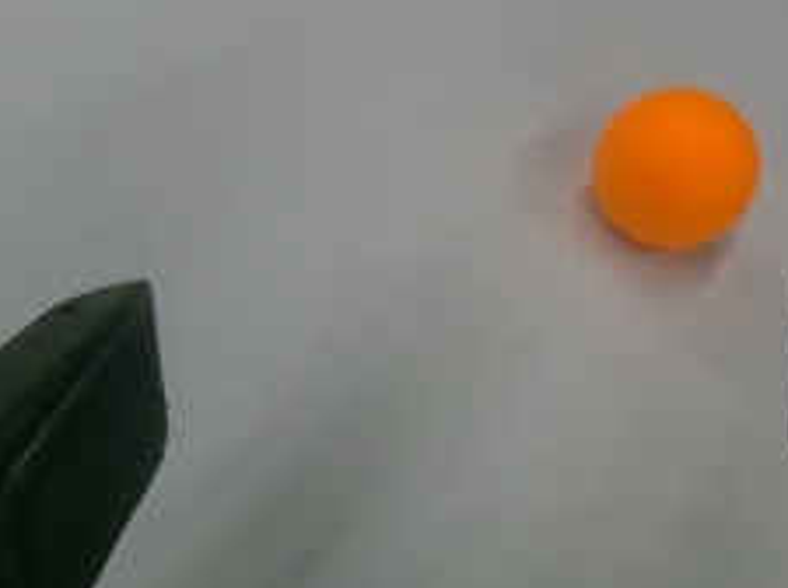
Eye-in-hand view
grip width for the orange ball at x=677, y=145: 4 cm.
